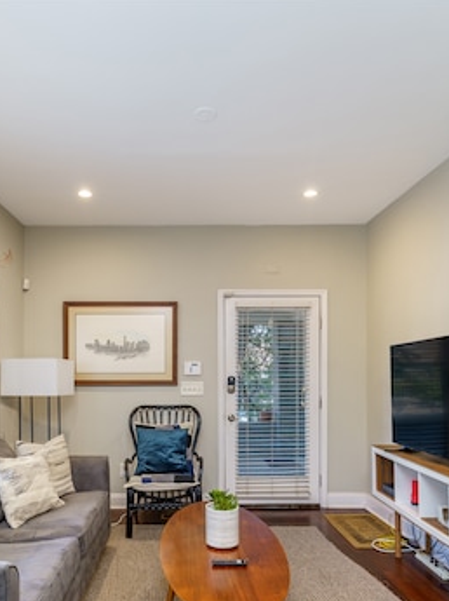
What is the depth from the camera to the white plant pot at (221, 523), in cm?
214.5
